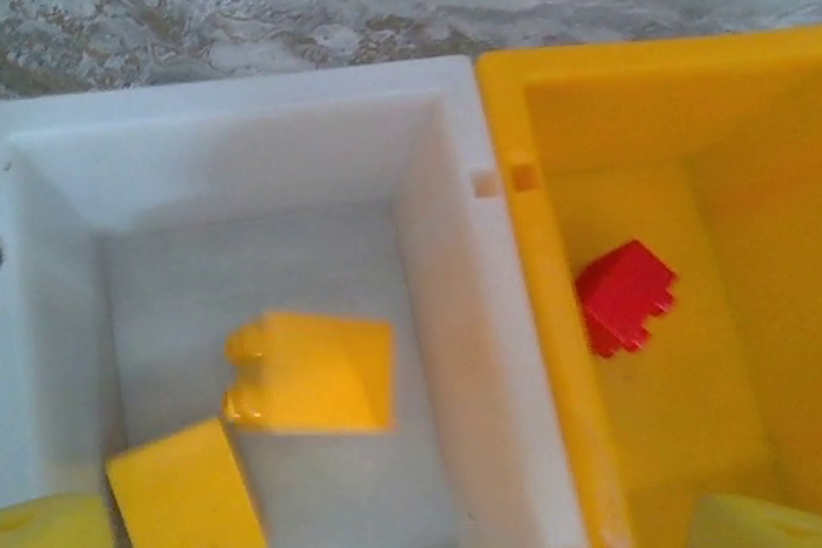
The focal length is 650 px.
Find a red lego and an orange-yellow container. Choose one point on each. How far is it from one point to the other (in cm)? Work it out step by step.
Red lego: pixel (621, 289), depth ≈ 20.6 cm
Orange-yellow container: pixel (739, 153), depth ≈ 22.7 cm
Gap in the image plane ≈ 6.9 cm
Depth gap = 22.7 - 20.6 = 2.1 cm
Total distance = √(gap in the image plane² + depth gap²) = √(6.9² + 2.1²) = 7.2 cm
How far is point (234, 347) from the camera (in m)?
0.185
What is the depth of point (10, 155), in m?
0.143
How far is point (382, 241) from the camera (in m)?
0.232
